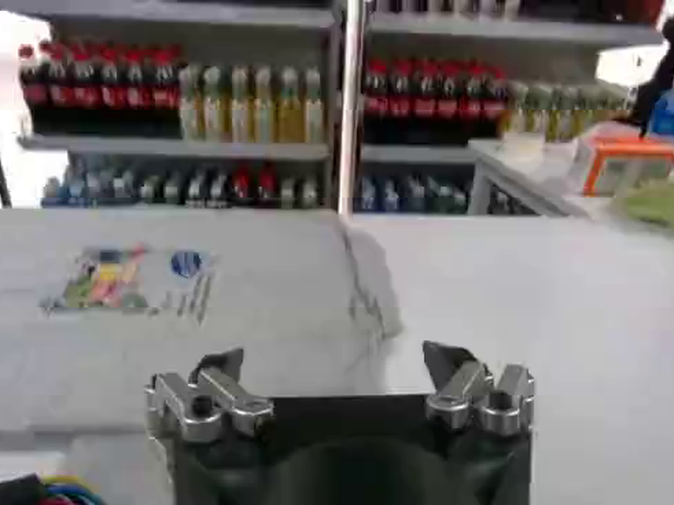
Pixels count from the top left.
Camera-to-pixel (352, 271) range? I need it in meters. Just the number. 0.40
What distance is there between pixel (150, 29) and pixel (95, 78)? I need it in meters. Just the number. 0.21
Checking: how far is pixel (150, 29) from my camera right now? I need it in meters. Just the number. 1.21
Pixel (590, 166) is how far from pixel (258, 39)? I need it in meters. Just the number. 0.93
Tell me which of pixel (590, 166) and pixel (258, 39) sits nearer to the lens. pixel (590, 166)
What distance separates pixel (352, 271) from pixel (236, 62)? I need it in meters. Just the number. 1.06
